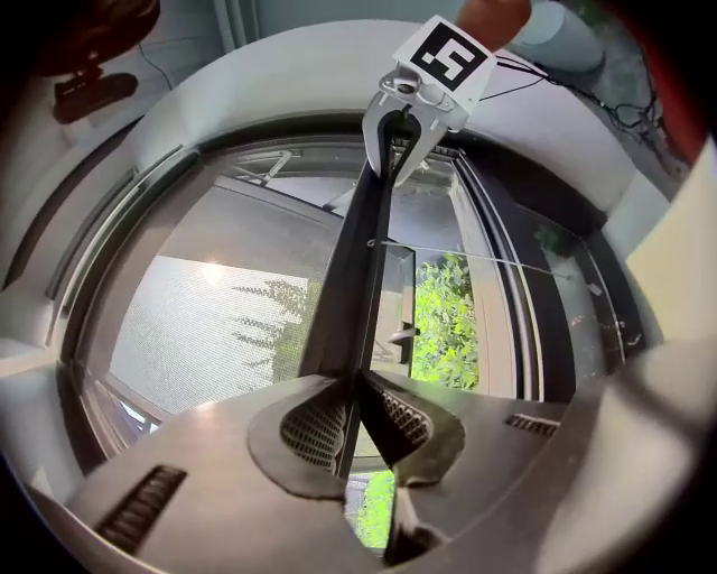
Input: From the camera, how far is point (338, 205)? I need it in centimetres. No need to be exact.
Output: 50 cm from the camera.
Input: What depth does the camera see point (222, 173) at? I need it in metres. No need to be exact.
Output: Somewhere near 0.40 m.
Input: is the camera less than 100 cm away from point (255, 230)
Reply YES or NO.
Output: YES
